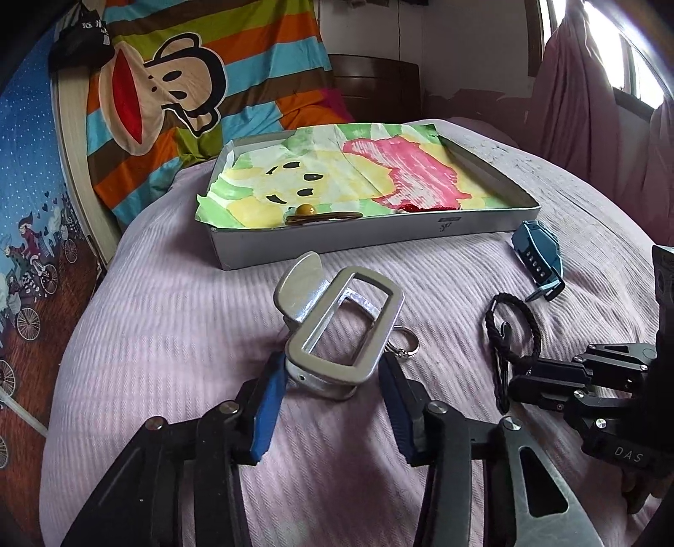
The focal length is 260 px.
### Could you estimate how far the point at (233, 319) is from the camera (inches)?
5.3 inches.

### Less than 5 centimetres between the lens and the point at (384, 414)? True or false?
False.

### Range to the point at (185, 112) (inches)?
32.4 inches.

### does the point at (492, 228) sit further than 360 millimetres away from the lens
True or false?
False.

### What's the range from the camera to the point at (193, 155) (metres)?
0.887 metres.

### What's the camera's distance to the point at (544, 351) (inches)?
5.2 inches.

